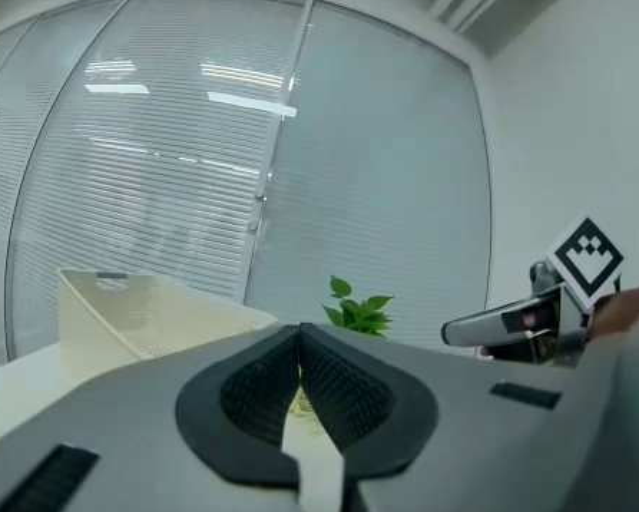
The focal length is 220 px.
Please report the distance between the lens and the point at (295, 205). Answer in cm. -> Approximately 69.7 cm.
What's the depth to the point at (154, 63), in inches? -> Approximately 20.7 in.
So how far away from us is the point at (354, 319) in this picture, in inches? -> Approximately 21.5 in.
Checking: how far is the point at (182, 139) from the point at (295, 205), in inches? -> Approximately 18.2 in.
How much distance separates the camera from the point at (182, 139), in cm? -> Approximately 58.5 cm.
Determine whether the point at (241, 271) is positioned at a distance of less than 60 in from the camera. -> Yes.
